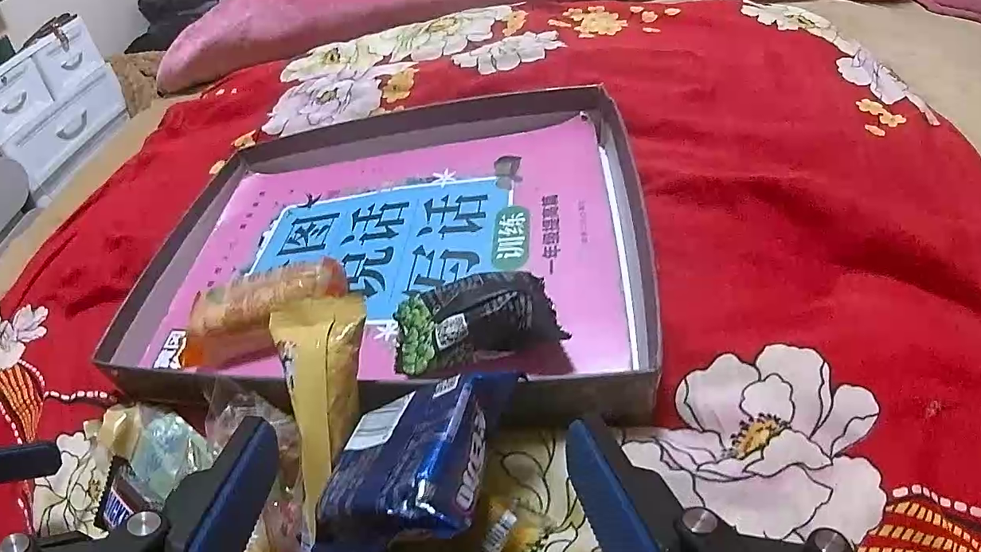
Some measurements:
To slide the yellow foil packet at <318, 334> horizontally in the image until it touches the dark packet at <490, 313>, which way does the yellow foil packet at <318, 334> move, left or right?
right
Turn the picture upside down. Is the dark packet at <490, 313> now to the right or left of the yellow foil packet at <318, 334>?
left
